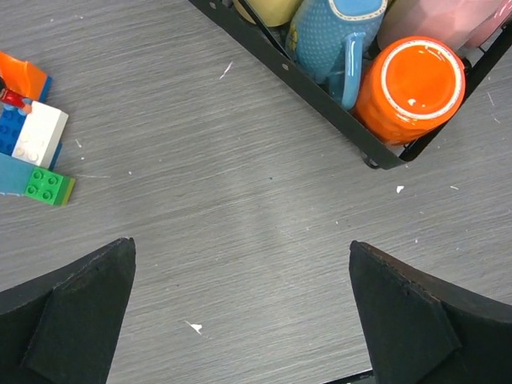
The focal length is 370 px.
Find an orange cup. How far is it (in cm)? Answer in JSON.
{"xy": [409, 98], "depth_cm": 31.0}
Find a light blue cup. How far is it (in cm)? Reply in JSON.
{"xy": [335, 24], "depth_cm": 30.2}
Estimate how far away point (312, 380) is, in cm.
41.1
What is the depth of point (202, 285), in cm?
41.0
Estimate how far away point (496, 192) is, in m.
0.424
